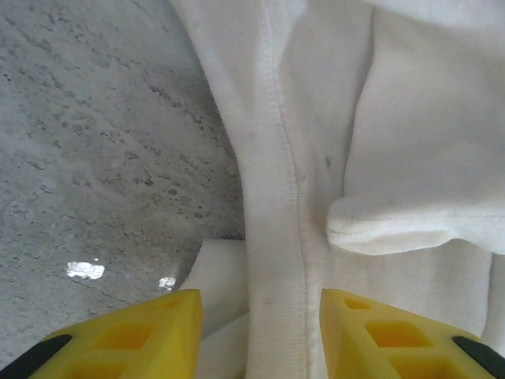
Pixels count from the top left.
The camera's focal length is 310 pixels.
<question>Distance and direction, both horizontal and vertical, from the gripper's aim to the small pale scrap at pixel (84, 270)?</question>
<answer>2 inches left, 0 inches up.</answer>
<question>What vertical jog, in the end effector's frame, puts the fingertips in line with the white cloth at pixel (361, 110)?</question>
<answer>2 inches up.</answer>
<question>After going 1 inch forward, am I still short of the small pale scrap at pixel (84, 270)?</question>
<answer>No.</answer>
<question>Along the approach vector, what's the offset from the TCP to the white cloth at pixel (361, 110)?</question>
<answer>2 inches.</answer>
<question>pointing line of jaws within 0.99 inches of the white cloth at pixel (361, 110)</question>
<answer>No.</answer>
